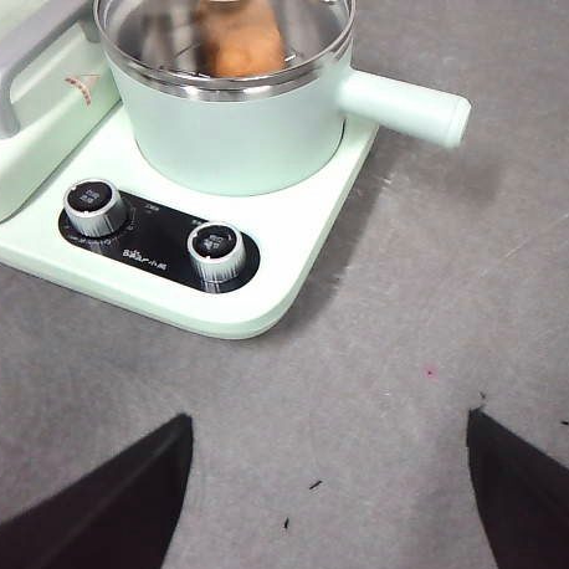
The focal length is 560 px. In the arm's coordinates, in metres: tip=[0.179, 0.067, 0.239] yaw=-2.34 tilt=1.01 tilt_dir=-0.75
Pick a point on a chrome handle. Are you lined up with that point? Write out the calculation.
Chrome handle: pixel (0, 65)
Where the gripper would land, going straight down: below the picture
Gap right in the picture ≈ -0.198 m
Gap up in the picture ≈ 0.258 m
Picture right, in the arm's axes = (cos(yaw), sin(yaw)) = (cos(-2.34), sin(-2.34)) = (-0.696, -0.718)
Picture up, in the arm's axes = (-sin(yaw), cos(yaw)) = (0.718, -0.696)
Move = gap right × picture right + gap up × picture up = -0.198 × (-0.696, -0.718) + 0.258 × (0.718, -0.696) = (0.323, -0.037) m
Goal = tip + move = (0.179, 0.067) + (0.323, -0.037) = (0.502, 0.030) m
Length of the move = √(0.323² + (-0.037)²) = 0.325 m
Lined up (within 0.02 m)? 0.325 ≥ 0.02, so no
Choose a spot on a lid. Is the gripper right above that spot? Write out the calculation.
Lid: pixel (172, 44)
Where the gripper would land, going straight down: below the picture
Gap right in the picture ≈ -0.112 m
Gap up in the picture ≈ 0.319 m
Picture right, in the arm's axes = (cos(yaw), sin(yaw)) = (cos(-2.34), sin(-2.34)) = (-0.696, -0.718)
Picture up, in the arm's axes = (-sin(yaw), cos(yaw)) = (0.718, -0.696)
Move = gap right × picture right + gap up × picture up = -0.112 × (-0.696, -0.718) + 0.319 × (0.718, -0.696) = (0.307, -0.142) m
Goal = tip + move = (0.179, 0.067) + (0.307, -0.142) = (0.486, -0.075) m
Length of the move = √(0.307² + (-0.142)²) = 0.338 m
Lined up (within 0.02 m)? 0.338 ≥ 0.02, so no
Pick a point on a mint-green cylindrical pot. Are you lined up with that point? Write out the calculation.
Mint-green cylindrical pot: pixel (251, 136)
Where the gripper would land, going straight down: below the picture
Gap right in the picture ≈ -0.050 m
Gap up in the picture ≈ 0.227 m
Picture right, in the arm's axes = (cos(yaw), sin(yaw)) = (cos(-2.34), sin(-2.34)) = (-0.696, -0.718)
Picture up, in the arm's axes = (-sin(yaw), cos(yaw)) = (0.718, -0.696)
Move = gap right × picture right + gap up × picture up = -0.050 × (-0.696, -0.718) + 0.227 × (0.718, -0.696) = (0.198, -0.122) m
Goal = tip + move = (0.179, 0.067) + (0.198, -0.122) = (0.377, -0.055) m
Length of the move = √(0.198² + (-0.122)²) = 0.233 m
Lined up (within 0.02 m)? 0.233 ≥ 0.02, so no
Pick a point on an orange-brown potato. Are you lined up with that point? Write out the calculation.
Orange-brown potato: pixel (240, 34)
Where the gripper would land, going straight down: below the picture
Gap right in the picture ≈ -0.058 m
Gap up in the picture ≈ 0.285 m
Picture right, in the arm's axes = (cos(yaw), sin(yaw)) = (cos(-2.34), sin(-2.34)) = (-0.696, -0.718)
Picture up, in the arm's axes = (-sin(yaw), cos(yaw)) = (0.718, -0.696)
Move = gap right × picture right + gap up × picture up = -0.058 × (-0.696, -0.718) + 0.285 × (0.718, -0.696) = (0.245, -0.157) m
Goal = tip + move = (0.179, 0.067) + (0.245, -0.157) = (0.424, -0.090) m
Length of the move = √(0.245² + (-0.157)²) = 0.291 m
Lined up (within 0.02 m)? 0.291 ≥ 0.02, so no
